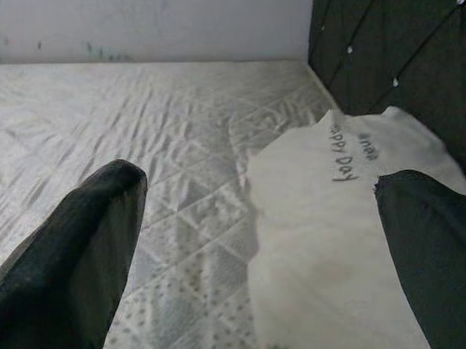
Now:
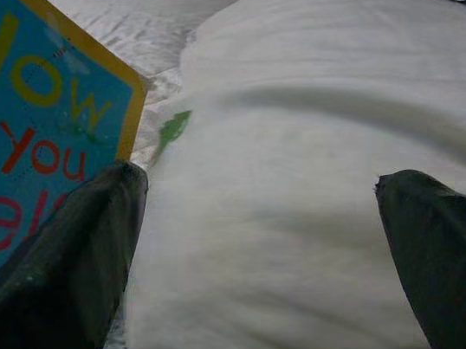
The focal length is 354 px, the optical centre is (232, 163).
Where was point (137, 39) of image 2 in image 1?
[187, 141]
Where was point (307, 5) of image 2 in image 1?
[370, 238]
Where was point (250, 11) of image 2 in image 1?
[317, 212]
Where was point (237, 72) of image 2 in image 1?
[330, 325]
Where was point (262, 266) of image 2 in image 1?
out of view
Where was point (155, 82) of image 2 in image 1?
[216, 206]
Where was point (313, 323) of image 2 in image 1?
out of view
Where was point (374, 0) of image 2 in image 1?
hidden
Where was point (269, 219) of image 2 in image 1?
out of view
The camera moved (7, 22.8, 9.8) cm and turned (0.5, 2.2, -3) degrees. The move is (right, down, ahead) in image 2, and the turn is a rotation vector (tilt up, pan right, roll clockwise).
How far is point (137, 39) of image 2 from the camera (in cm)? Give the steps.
Match in image 1: (187, 141)
Lens distortion: small
Corrected for the turn = (187, 141) rotated by (-0.5, -2.2, 3) degrees = (174, 141)
Shift in y = 141 - 39 = 102 px
Pixels from centre = 141 - 163 = -22 px
Depth = (focal length · move down - pixels from centre · move ahead) / shift = (354 · 22.8 - (-22) · 9.8) / 102 = (8071.2 - (-215.6)) / 102 = 8286.8 / 102 = 81.2 cm
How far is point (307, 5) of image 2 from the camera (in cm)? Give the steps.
Match in image 1: (370, 238)
Lens distortion: small
Corrected for the turn = (370, 238) rotated by (-0.5, -2.2, 3) degrees = (351, 247)
Shift in y = 247 - 5 = 242 px
Pixels from centre = 247 - 163 = 84 px
Depth = (focal length · move down - pixels from centre · move ahead) / shift = (354 · 22.8 - 84 · 9.8) / 242 = (8071.2 - 823.2) / 242 = 7248 / 242 = 30.0 cm
